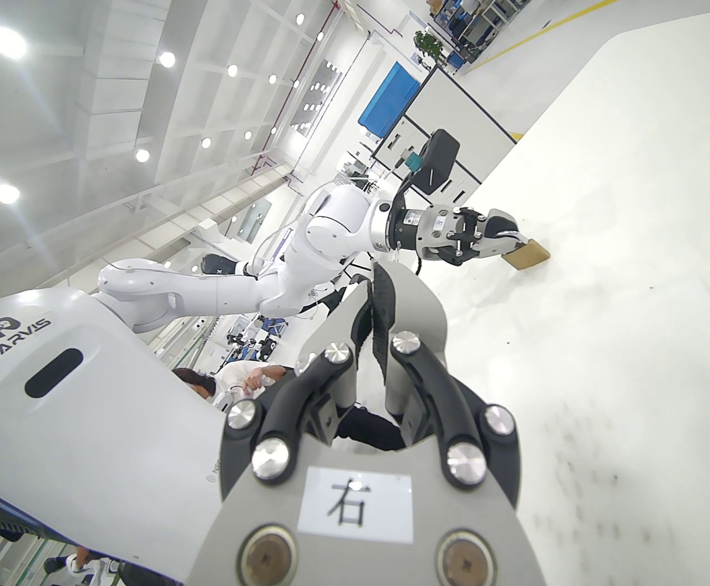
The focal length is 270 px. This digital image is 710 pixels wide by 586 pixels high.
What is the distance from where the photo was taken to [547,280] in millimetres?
296

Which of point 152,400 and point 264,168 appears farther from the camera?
point 264,168

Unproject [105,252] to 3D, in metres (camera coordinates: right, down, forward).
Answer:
(-3.810, -0.389, 3.759)

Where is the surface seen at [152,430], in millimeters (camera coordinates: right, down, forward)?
(-265, 198, 321)

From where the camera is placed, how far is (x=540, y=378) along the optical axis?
0.792ft

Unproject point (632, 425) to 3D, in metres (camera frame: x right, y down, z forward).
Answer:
(0.187, 0.100, 0.162)

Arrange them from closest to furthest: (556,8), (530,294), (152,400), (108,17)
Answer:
(530,294) < (152,400) < (108,17) < (556,8)

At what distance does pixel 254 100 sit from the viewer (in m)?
5.05

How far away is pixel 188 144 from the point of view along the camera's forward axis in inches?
165.37

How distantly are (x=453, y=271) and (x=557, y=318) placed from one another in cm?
24.3

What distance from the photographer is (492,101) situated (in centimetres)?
341.0

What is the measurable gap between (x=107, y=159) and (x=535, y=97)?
494.0 centimetres

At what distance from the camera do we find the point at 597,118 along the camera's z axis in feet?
1.16

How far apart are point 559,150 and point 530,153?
0.245 ft

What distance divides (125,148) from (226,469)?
187.33 inches

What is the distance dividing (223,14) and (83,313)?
4.98 m

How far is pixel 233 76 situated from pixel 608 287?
568.2cm

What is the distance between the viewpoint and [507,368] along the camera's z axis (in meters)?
0.28

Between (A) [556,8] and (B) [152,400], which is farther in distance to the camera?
(A) [556,8]

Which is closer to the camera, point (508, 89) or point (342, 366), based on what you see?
point (342, 366)

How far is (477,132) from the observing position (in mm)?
2277

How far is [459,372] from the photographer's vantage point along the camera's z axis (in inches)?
13.41

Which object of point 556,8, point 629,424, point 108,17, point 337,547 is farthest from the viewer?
point 556,8
